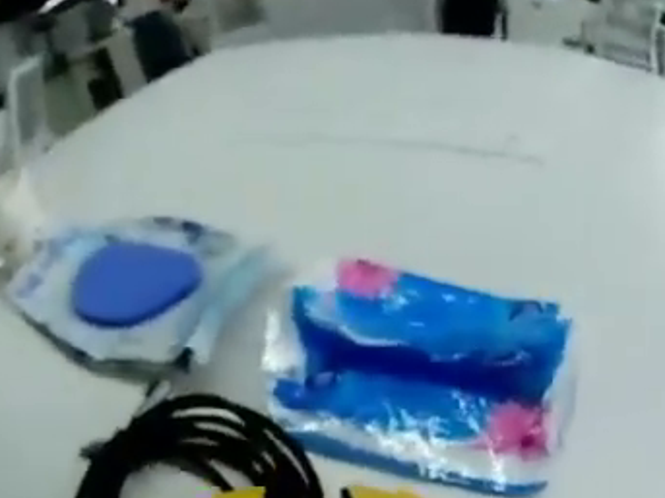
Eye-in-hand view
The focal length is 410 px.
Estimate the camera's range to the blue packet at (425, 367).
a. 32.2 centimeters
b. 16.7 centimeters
b. 16.7 centimeters
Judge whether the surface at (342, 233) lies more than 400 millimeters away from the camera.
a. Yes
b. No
b. No
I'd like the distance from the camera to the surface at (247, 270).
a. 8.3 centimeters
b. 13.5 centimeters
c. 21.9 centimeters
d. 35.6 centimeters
c. 21.9 centimeters
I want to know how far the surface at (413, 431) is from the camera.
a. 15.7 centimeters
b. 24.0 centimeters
a. 15.7 centimeters
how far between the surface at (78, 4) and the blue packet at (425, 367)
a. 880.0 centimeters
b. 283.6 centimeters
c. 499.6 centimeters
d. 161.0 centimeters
c. 499.6 centimeters
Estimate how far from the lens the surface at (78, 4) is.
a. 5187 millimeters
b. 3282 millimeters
b. 3282 millimeters
